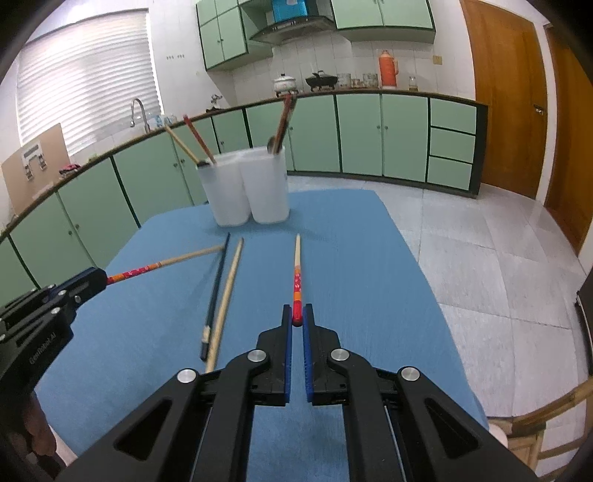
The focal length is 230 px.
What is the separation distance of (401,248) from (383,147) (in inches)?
62.63

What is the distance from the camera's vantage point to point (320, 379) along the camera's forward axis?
2.59 inches

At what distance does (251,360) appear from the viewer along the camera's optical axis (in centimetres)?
7.2

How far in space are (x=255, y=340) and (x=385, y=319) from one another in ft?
0.435

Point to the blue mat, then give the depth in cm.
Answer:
[352, 260], 29.3 cm

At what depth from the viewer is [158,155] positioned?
1284 millimetres

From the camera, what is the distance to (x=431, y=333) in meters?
0.187

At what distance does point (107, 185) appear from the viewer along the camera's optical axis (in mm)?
1016

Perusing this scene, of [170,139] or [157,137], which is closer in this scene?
[157,137]

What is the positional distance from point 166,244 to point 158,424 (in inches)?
16.70

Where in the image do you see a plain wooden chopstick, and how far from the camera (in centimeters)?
(228, 293), 26.8 centimeters

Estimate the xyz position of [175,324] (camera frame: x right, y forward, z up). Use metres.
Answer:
(-0.148, 0.240, -0.087)

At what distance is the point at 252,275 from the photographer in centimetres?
29.5

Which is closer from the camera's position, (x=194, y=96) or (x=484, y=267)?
(x=484, y=267)

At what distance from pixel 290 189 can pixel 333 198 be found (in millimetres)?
1485

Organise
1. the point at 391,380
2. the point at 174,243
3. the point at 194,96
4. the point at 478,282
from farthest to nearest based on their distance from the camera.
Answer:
the point at 194,96
the point at 478,282
the point at 174,243
the point at 391,380

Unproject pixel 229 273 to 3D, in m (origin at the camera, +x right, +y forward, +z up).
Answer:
(-0.093, 0.305, -0.028)

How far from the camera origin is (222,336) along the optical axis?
0.727 feet

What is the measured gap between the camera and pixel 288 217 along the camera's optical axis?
406 millimetres

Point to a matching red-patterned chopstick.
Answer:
[297, 271]
